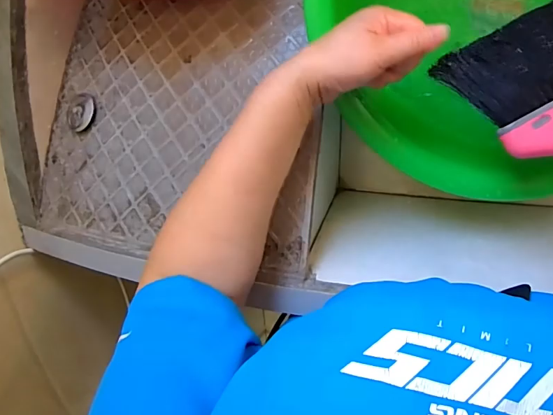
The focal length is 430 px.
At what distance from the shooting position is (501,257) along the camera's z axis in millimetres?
396

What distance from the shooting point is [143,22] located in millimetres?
448

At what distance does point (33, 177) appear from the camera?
46.0 cm

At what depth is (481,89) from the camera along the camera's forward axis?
28.2 centimetres

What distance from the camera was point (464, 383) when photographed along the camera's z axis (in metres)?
0.176

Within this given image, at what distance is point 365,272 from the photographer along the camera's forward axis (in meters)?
0.395

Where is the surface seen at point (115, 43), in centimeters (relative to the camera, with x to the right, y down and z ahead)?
(-19.8, -18.1, 45.7)

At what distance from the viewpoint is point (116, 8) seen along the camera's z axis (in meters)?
0.460

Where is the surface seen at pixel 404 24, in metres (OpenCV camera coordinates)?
(0.093, -0.137, 0.291)

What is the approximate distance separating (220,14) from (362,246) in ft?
0.931

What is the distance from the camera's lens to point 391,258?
41.2 cm

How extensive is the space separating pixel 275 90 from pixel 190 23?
197 mm

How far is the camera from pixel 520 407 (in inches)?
6.58

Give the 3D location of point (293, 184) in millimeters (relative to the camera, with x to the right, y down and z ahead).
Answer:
(16, -21, 385)
